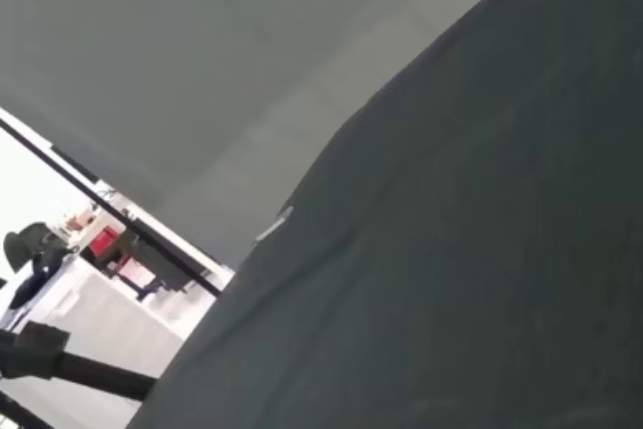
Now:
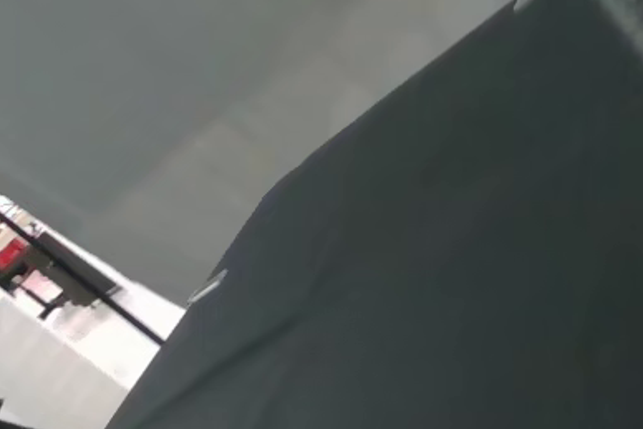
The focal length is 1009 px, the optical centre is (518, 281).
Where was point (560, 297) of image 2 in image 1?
[628, 155]
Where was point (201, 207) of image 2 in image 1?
[279, 176]
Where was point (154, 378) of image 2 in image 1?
[219, 310]
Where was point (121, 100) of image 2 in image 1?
[199, 68]
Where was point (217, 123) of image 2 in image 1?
[293, 89]
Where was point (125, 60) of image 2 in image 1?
[201, 27]
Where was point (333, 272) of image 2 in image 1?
[393, 185]
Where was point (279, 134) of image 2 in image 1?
[353, 99]
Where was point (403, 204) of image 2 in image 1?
[465, 111]
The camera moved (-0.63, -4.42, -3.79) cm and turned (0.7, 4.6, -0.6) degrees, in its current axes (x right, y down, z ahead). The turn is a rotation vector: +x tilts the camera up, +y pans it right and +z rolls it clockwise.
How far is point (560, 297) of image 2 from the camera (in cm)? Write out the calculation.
In image 1: (628, 155)
Lens distortion: small
With the camera's turn undone = (628, 155) rotated by (-0.7, -4.6, 0.6) degrees = (548, 169)
Disparity in y = 169 - 297 = -128 px
Pixels from centre = 169 - 281 = -112 px
Depth = (focal length · move down - pixels from centre · move ahead) / disparity = (1009 · (-4.42) - (-112) · (-3.79)) / (-128) = (-4459.78 - 424.48) / (-128) = -4884.26 / (-128) = 38.2 cm
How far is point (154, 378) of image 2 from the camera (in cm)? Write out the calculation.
In image 1: (219, 310)
Lens distortion: small
With the camera's turn undone = (219, 310) rotated by (-0.7, -4.6, 0.6) degrees = (128, 320)
Disparity in y = 320 - 378 = -58 px
Pixels from centre = 320 - 281 = 39 px
Depth = (focal length · move down - pixels from centre · move ahead) / disparity = (1009 · (-4.42) - 39 · (-3.79)) / (-58) = (-4459.78 - (-147.81)) / (-58) = -4311.97 / (-58) = 74.3 cm
